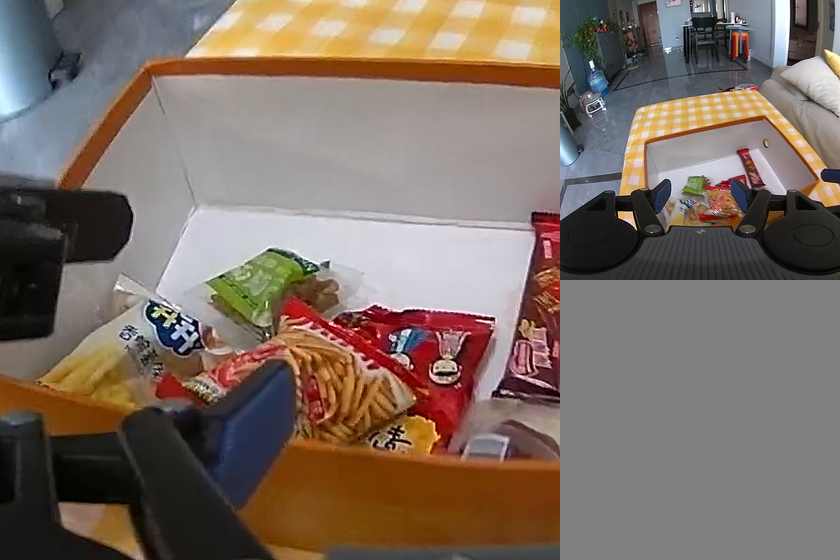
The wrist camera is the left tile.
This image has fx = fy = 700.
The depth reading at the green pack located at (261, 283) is 0.361 meters.
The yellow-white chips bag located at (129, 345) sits 0.312 meters from the camera.
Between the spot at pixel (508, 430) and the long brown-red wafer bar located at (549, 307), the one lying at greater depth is the long brown-red wafer bar located at (549, 307).
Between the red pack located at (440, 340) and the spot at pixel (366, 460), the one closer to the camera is the spot at pixel (366, 460).
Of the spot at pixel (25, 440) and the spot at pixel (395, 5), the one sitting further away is the spot at pixel (395, 5).
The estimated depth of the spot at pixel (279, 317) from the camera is 0.344 meters.
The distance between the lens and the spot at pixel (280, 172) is 0.420 meters.
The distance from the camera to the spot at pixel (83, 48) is 1.550 meters.
